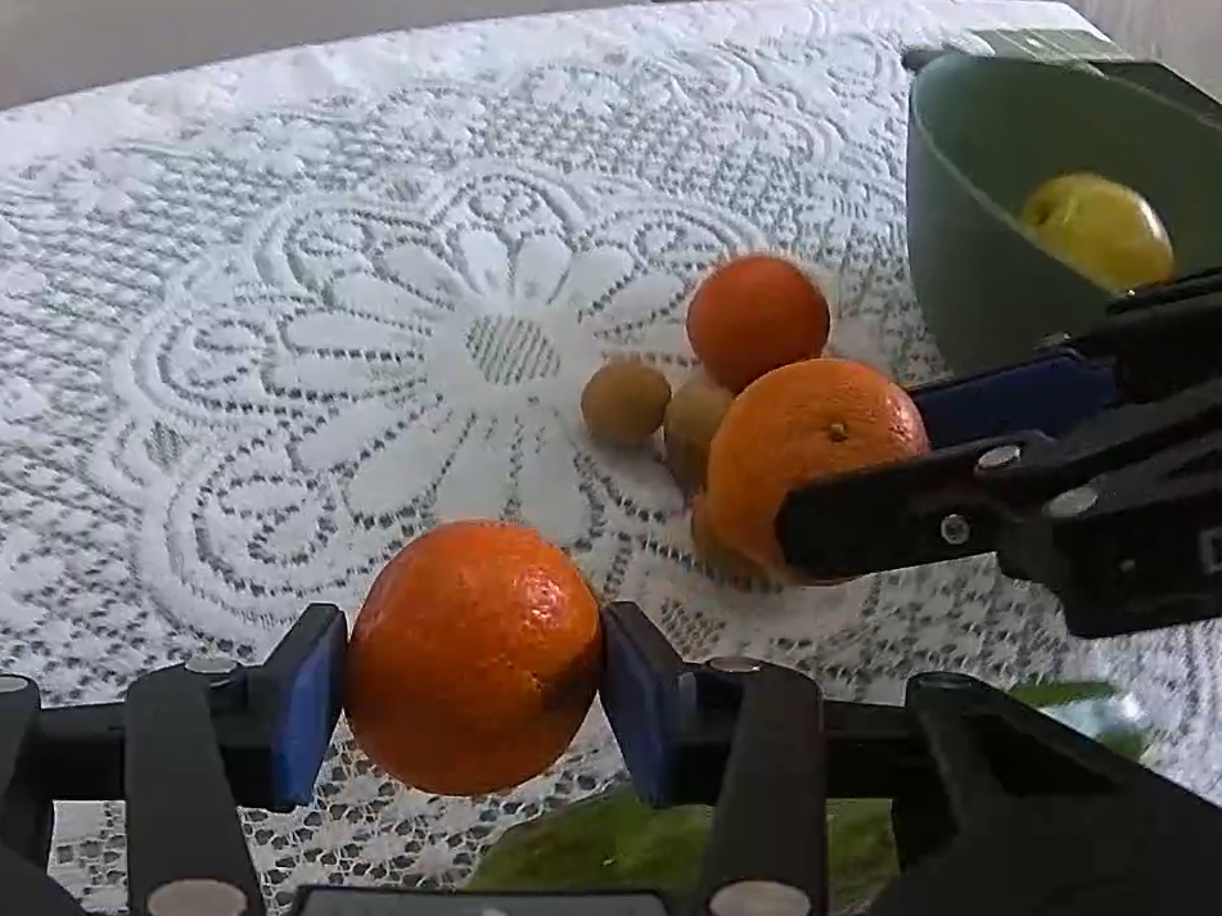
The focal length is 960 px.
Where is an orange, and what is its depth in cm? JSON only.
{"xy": [473, 644], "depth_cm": 13.3}
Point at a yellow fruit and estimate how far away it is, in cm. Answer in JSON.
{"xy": [1087, 221], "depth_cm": 28.6}
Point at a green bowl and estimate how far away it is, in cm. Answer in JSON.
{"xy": [1001, 129], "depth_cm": 33.2}
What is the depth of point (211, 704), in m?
0.104
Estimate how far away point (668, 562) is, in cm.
24.8
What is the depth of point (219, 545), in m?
0.248
